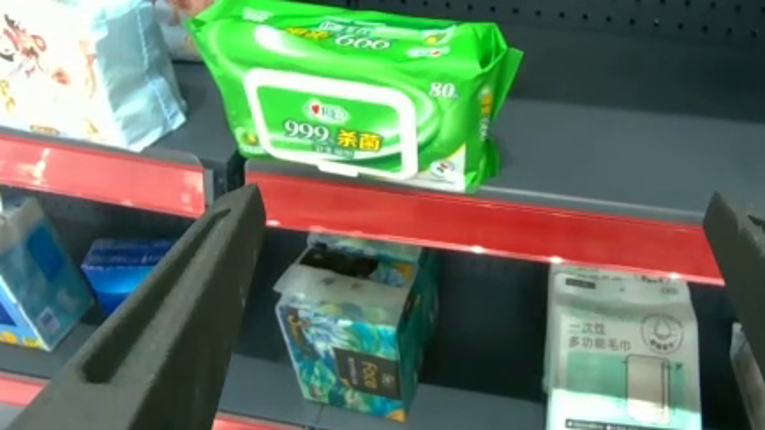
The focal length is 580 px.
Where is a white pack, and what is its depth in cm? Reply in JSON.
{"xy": [624, 356], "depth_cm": 69.8}
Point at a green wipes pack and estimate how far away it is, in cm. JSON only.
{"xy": [365, 92], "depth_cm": 35.4}
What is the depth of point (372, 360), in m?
0.691
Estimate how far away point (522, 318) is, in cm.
86.8
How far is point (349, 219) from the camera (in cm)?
44.2
